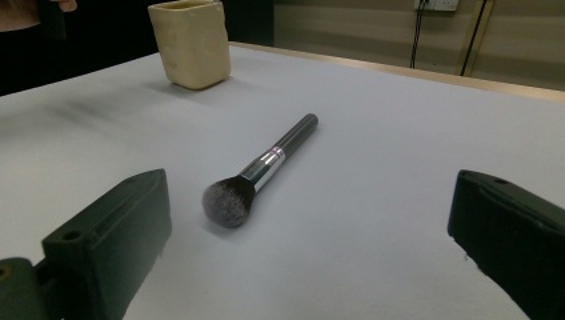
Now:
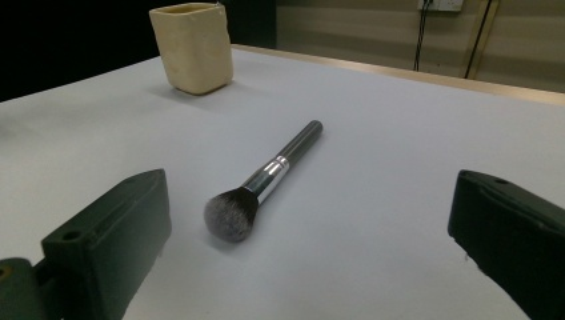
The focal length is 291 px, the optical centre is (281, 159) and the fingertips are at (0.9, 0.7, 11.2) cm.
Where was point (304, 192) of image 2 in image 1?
[299, 182]
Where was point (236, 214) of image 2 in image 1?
[233, 200]
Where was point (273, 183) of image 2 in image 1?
[270, 172]
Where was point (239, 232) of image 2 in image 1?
[236, 218]
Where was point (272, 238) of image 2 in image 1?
[268, 224]
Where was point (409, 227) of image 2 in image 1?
[405, 218]
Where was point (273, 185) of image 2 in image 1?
[269, 174]
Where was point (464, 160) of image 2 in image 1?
[461, 156]
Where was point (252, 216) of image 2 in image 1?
[249, 203]
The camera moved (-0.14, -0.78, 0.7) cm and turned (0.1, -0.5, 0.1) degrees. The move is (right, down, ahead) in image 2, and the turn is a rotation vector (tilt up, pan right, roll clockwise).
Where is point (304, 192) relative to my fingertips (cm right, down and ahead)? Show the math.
In image 1: (299, 182)
Lens distortion: small
Corrected for the turn = (299, 182) rotated by (-0.1, 0.5, -0.1) degrees = (302, 182)
Disparity in y = 182 - 192 = -10 px
Pixels from centre = 182 - 159 = 23 px
Depth = (focal length · move down - pixels from centre · move ahead) / disparity = (291 · (-0.78) - 23 · 0.7) / (-10) = (-226.98 - 16.1) / (-10) = -243.08 / (-10) = 24.3 cm
Right of the camera = (x - centre x) · depth / focal length = (304 - 281) · 24.3 / 291 = 1.9 cm
Down from the camera = (y - centre y) · depth / focal length = (192 - 159) · 24.3 / 291 = 2.8 cm
From the fingertips = (right, down, depth) - fingertips = (1.9, 2.8, 24.3) - (0.9, 0.7, 11.2) = (1.0, 2.1, 13.1) cm
Would the fingertips close on that exact spot? no
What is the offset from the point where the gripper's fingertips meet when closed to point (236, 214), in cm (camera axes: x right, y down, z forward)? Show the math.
In image 1: (233, 200)
Lens distortion: small
Corrected for the turn = (233, 200) rotated by (-0.1, 0.5, -0.1) degrees = (236, 201)
Disparity in y = 201 - 214 = -13 px
Pixels from centre = 201 - 159 = 42 px
Depth = (focal length · move down - pixels from centre · move ahead) / disparity = (291 · (-0.78) - 42 · 0.7) / (-13) = (-226.98 - 29.4) / (-13) = -256.38 / (-13) = 19.7 cm
Right of the camera = (x - centre x) · depth / focal length = (236 - 281) · 19.7 / 291 = -3.0 cm
Down from the camera = (y - centre y) · depth / focal length = (214 - 159) · 19.7 / 291 = 3.7 cm
From the fingertips = (right, down, depth) - fingertips = (-3.0, 3.7, 19.7) - (0.9, 0.7, 11.2) = (-3.9, 3.0, 8.5) cm
Would the fingertips close on that exact spot? no
